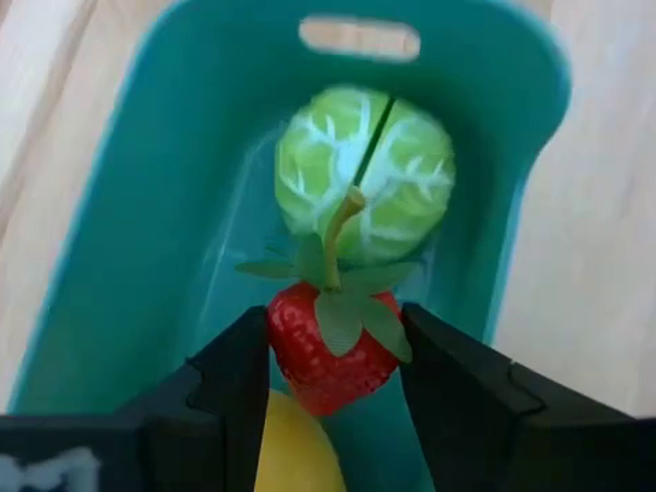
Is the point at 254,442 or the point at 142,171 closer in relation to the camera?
the point at 254,442

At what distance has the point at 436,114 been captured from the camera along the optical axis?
0.135 metres

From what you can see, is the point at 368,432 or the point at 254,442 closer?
the point at 254,442

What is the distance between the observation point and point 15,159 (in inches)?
7.15

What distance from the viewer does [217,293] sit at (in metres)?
0.157

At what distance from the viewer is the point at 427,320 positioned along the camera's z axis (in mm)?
95

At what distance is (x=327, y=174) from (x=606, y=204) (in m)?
0.096

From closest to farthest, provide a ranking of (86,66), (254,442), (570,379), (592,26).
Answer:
1. (254,442)
2. (570,379)
3. (592,26)
4. (86,66)

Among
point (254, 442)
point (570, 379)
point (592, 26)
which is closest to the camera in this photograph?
point (254, 442)

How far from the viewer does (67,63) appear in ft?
0.620

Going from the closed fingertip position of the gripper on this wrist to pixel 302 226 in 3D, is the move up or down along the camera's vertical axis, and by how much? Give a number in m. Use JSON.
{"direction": "up", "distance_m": 0.025}

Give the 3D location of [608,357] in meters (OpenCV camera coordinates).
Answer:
(0.085, 0.034, 0.141)

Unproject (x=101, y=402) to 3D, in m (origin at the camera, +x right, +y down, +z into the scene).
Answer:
(-0.065, 0.045, 0.122)

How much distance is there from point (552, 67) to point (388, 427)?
0.109m

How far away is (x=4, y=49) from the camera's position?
195 millimetres

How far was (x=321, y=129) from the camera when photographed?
0.397 ft

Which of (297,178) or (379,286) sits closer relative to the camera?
(379,286)

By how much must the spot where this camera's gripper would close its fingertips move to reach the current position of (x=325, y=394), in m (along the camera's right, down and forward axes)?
(-0.002, 0.014, -0.012)

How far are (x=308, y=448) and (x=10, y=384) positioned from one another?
0.418ft

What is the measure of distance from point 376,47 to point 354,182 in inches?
3.29

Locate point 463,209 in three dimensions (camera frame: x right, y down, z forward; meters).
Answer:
(0.043, -0.012, 0.145)

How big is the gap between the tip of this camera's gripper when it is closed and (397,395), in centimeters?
5.0

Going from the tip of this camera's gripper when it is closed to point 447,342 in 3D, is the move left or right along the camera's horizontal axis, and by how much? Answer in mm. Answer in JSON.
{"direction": "right", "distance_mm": 21}

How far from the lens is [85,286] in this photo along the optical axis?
0.108 meters

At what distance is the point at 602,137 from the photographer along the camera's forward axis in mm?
155

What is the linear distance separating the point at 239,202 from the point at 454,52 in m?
0.087
